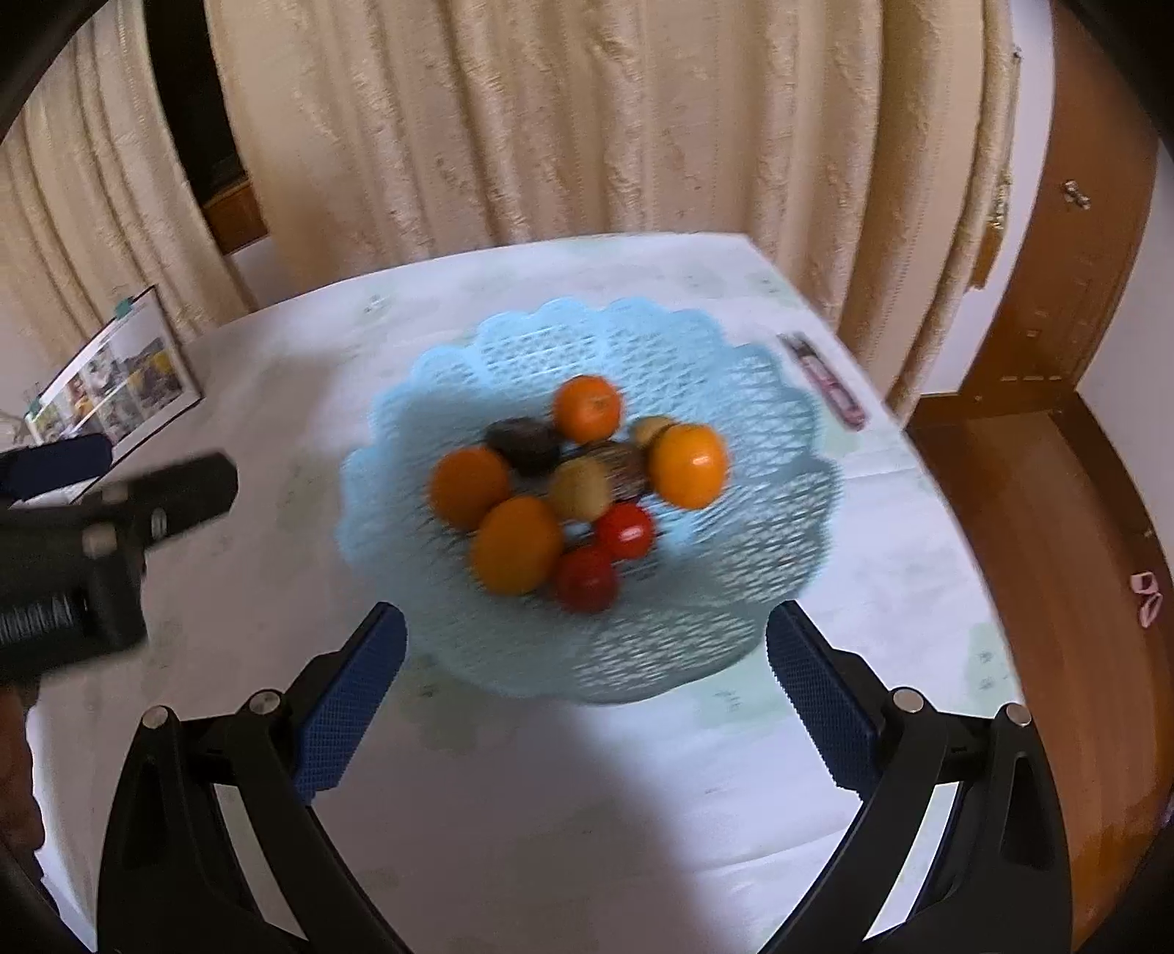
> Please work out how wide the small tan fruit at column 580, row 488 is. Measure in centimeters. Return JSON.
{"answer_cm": 2.6}
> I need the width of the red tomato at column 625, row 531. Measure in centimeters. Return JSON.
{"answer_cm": 2.6}
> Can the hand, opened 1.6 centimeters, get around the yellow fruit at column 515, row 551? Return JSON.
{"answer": false}
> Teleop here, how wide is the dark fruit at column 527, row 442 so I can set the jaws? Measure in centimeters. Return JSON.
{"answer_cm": 3.6}
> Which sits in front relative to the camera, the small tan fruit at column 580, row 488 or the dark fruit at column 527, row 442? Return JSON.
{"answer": "small tan fruit"}
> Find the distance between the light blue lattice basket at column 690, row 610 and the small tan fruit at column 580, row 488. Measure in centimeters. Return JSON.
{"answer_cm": 6.8}
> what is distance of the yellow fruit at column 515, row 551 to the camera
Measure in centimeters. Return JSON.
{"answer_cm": 18.1}
